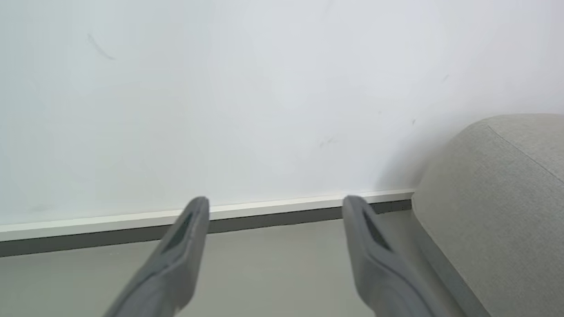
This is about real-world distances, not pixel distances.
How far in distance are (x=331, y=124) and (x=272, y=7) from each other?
0.232 m

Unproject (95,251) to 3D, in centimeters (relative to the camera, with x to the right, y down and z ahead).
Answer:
(-33.2, 16.6, 58.4)

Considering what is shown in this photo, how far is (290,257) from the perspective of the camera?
661 millimetres

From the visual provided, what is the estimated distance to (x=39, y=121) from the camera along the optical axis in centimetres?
43.7

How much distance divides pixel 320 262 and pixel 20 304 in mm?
505

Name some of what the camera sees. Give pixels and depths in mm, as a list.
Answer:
- seat [555,246]: 441 mm

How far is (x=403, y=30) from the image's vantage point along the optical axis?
55.1 cm

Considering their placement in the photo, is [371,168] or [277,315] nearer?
[277,315]

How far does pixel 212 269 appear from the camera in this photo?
1.978 feet

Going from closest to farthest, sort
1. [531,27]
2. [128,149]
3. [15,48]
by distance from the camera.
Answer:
[15,48] → [128,149] → [531,27]

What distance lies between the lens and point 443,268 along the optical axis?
61.6 centimetres

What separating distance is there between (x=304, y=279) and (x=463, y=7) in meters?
0.536

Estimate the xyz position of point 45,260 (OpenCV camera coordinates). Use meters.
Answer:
(-0.400, 0.173, 0.548)

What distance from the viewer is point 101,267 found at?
1.841 feet

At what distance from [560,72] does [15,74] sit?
3.215 ft

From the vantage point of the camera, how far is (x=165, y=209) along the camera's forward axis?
60.6cm

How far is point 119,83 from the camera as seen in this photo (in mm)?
447

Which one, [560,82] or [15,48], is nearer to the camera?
[15,48]
